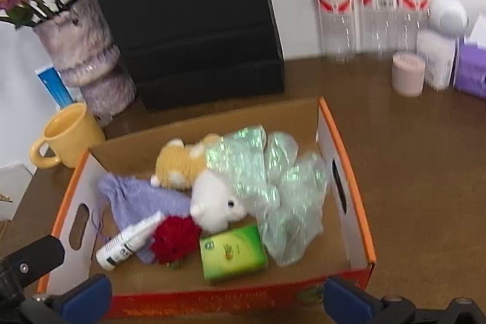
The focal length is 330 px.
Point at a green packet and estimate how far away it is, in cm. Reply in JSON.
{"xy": [234, 253], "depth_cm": 32.9}
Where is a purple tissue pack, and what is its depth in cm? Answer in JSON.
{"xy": [481, 79], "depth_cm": 36.7}
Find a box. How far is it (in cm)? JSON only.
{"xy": [256, 292], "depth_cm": 25.7}
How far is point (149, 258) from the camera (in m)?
0.370
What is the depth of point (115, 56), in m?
0.534
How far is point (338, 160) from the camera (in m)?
0.319
